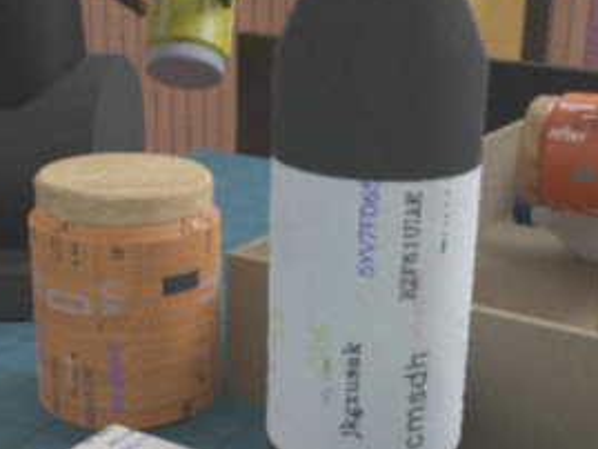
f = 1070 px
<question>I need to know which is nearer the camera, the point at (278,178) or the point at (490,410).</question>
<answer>That would be the point at (278,178).</answer>
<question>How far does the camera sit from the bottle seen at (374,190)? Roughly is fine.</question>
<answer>Its depth is about 353 millimetres.</answer>
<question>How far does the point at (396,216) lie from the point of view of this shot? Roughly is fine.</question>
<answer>About 356 millimetres from the camera.</answer>
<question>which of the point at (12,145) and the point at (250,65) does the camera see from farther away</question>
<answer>The more distant is the point at (250,65).</answer>
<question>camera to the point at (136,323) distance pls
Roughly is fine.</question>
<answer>It's about 473 millimetres away.</answer>
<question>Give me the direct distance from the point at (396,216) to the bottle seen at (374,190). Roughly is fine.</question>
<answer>Best guess: 12 millimetres.</answer>
